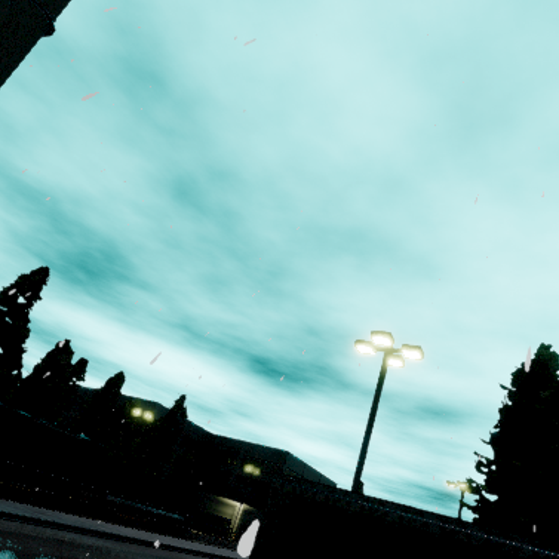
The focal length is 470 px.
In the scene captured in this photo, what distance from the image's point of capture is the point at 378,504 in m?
5.09

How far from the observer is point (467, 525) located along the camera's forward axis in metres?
4.59

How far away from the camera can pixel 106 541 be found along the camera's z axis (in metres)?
26.6

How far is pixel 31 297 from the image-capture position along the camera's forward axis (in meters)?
43.3

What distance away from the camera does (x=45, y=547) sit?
62.6 ft

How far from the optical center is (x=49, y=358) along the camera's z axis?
6287cm

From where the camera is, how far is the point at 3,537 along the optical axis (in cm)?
1860

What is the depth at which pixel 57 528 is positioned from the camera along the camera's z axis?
25.3 metres
